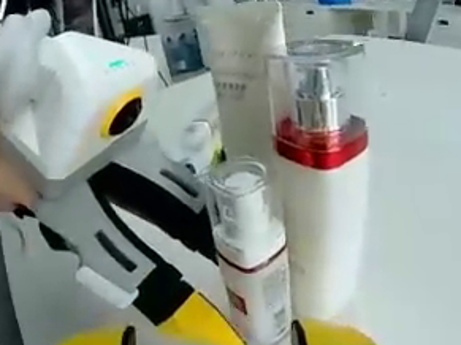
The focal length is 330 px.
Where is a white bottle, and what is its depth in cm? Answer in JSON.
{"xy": [320, 138], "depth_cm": 13.5}
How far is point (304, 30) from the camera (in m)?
2.532
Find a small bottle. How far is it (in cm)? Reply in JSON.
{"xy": [251, 241], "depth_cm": 14.1}
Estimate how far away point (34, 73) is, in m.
0.117
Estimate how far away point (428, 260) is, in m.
0.211
